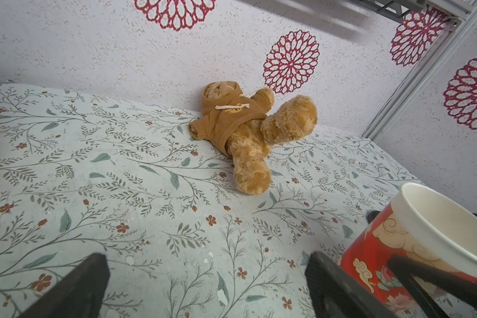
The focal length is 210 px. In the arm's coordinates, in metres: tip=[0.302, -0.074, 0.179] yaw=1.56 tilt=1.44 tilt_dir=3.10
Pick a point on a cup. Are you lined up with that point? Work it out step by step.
Cup: at (424, 229)
Going straight down, the gripper lands: below the image
Offset right in the image: about 0.194 m
Offset up in the image: about 0.061 m
Image right, in the arm's axes = (cos(yaw), sin(yaw)) = (cos(1.56), sin(1.56)) = (0.011, 1.000)
Image up, in the arm's axes = (-sin(yaw), cos(yaw)) = (-1.000, 0.011)
Move = offset right * image right + offset up * image up = 0.194 * (0.011, 1.000) + 0.061 * (-1.000, 0.011) = (-0.059, 0.195) m
New position = tip + move = (0.302, -0.074) + (-0.059, 0.195) = (0.243, 0.121) m
Length of the move = sqrt((-0.059)^2 + 0.195^2) = 0.204 m
Lined up (within 0.02 m)? 0.204 >= 0.02, so no
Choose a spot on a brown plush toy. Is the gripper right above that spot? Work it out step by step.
Brown plush toy: at (236, 126)
Going straight down, the gripper lands: below the image
Offset right in the image: about 0.077 m
Offset up in the image: about 0.312 m
Image right, in the arm's axes = (cos(yaw), sin(yaw)) = (cos(1.56), sin(1.56)) = (0.011, 1.000)
Image up, in the arm's axes = (-sin(yaw), cos(yaw)) = (-1.000, 0.011)
Move = offset right * image right + offset up * image up = 0.077 * (0.011, 1.000) + 0.312 * (-1.000, 0.011) = (-0.311, 0.080) m
New position = tip + move = (0.302, -0.074) + (-0.311, 0.080) = (-0.009, 0.006) m
Length of the move = sqrt((-0.311)^2 + 0.080^2) = 0.321 m
Lined up (within 0.02 m)? 0.321 >= 0.02, so no
